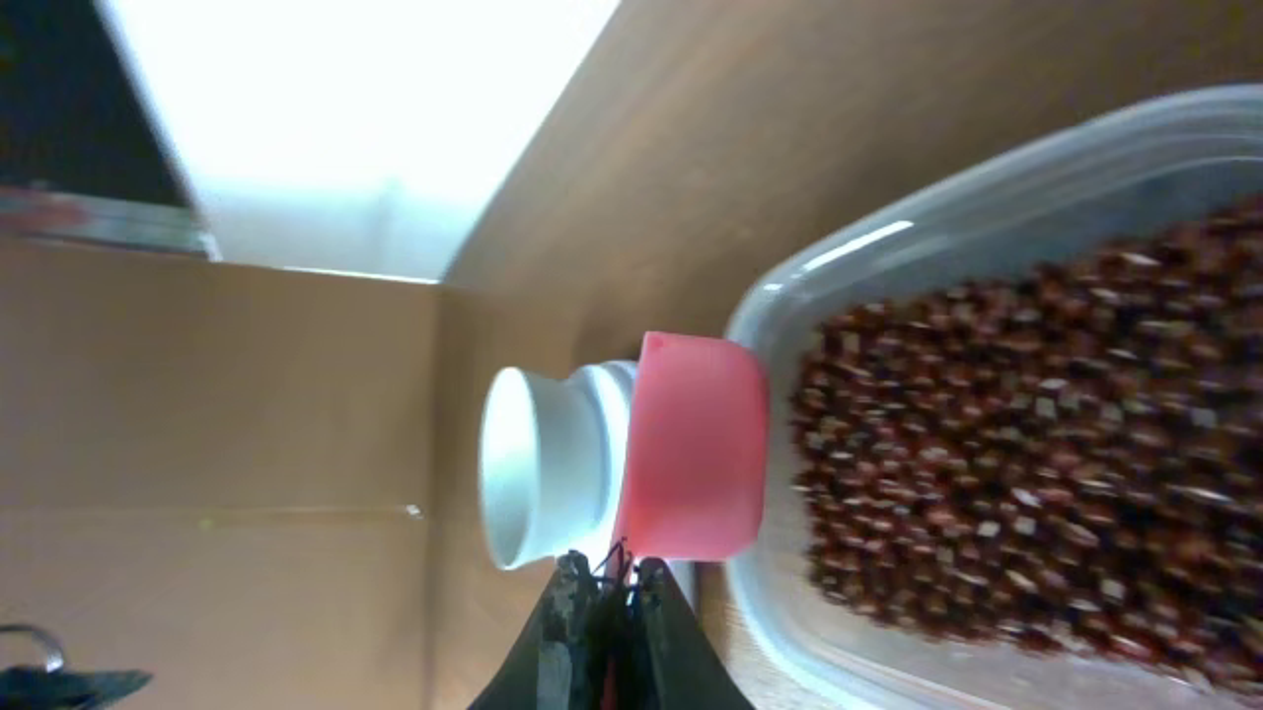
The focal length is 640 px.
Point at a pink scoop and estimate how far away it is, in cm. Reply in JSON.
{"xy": [691, 505], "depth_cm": 10.7}
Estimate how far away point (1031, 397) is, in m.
0.151
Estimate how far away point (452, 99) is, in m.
0.641
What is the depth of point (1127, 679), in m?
0.135
